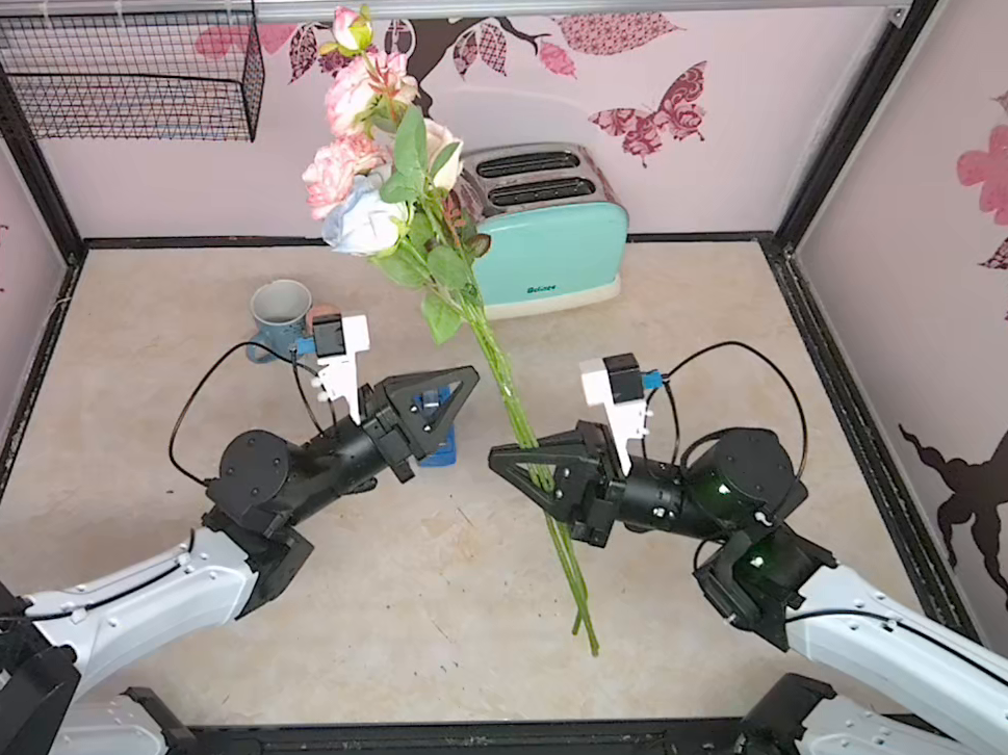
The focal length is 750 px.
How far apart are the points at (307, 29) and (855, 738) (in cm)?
95.1
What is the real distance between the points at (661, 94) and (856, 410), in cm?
53.7
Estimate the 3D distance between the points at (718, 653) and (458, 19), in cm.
82.7
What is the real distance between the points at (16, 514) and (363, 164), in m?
0.681
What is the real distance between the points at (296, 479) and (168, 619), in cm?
12.9
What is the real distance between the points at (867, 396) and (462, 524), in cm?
63.9
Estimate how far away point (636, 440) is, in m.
0.621
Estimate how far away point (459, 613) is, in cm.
86.3
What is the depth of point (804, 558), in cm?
58.7
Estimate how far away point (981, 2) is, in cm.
90.3
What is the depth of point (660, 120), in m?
1.133
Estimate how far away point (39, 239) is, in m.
1.187
